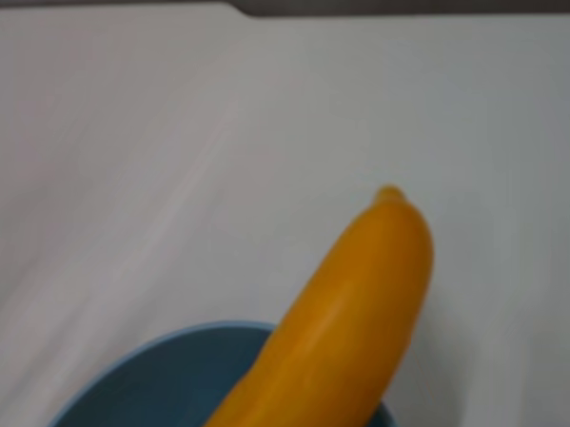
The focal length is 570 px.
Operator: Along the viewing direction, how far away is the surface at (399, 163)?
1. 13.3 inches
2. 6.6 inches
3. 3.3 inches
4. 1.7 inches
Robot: 1
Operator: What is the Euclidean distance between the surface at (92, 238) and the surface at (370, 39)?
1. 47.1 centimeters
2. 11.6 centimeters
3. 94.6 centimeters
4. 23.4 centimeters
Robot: 4
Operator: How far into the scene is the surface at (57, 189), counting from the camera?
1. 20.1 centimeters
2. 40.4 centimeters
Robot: 2
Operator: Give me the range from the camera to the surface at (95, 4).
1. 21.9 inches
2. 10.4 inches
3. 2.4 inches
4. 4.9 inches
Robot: 1
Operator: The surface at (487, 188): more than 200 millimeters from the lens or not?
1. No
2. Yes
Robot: 2
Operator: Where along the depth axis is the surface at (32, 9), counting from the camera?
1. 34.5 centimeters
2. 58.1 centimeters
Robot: 2
